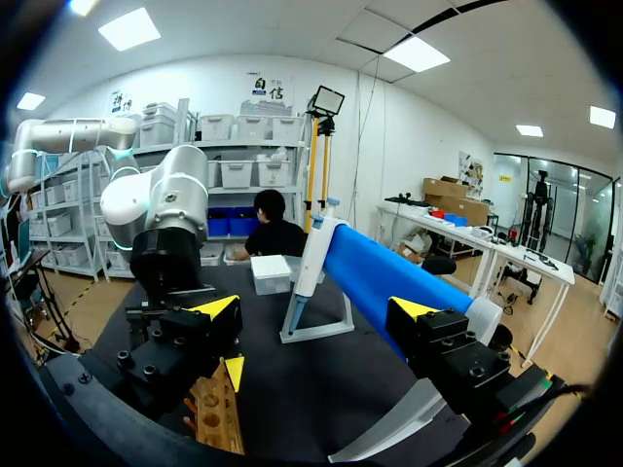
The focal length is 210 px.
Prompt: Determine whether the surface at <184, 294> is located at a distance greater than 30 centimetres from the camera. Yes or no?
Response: no

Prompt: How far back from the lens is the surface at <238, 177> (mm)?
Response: 1589 millimetres

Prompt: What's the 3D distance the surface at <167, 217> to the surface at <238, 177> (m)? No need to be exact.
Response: 1.52 metres

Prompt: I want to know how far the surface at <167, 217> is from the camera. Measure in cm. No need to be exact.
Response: 20 centimetres

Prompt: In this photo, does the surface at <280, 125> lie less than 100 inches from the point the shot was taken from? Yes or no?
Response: yes

